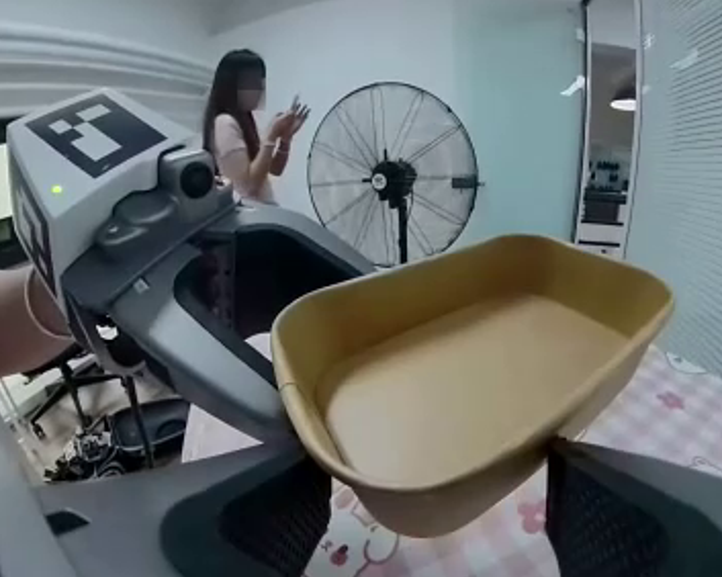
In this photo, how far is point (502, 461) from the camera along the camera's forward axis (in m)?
0.066

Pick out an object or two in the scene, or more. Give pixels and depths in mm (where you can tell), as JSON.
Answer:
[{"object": "container", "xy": [467, 379], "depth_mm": 115}, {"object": "person", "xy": [248, 134]}]

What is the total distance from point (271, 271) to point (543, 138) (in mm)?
2236

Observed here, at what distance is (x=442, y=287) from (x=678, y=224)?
3.724ft

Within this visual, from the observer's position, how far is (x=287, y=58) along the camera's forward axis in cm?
226.2

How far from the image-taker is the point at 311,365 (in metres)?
0.129

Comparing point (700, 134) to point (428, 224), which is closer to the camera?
point (700, 134)

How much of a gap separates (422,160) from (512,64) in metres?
1.271

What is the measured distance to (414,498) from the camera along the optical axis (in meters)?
0.063

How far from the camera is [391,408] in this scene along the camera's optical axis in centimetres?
11.4

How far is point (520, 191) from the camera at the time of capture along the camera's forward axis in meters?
1.910

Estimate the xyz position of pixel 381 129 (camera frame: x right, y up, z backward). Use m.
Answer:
(0.065, 0.668, -1.228)

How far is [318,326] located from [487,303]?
0.265 ft

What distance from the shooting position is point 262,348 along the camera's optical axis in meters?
0.514

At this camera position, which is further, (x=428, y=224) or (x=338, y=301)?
(x=428, y=224)

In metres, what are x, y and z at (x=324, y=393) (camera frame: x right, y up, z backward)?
(-0.016, -0.042, -0.124)

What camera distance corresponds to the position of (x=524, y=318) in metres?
0.131

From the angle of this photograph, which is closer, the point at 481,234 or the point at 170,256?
the point at 170,256
